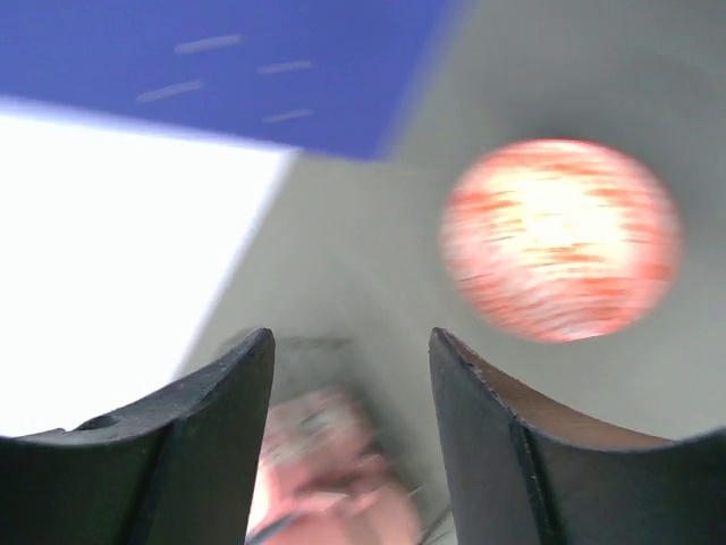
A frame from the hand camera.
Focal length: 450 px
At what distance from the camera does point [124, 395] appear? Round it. 28 inches
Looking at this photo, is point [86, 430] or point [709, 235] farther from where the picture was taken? point [709, 235]
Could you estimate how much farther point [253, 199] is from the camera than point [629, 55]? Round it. 10 inches
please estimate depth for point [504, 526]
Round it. 3 inches
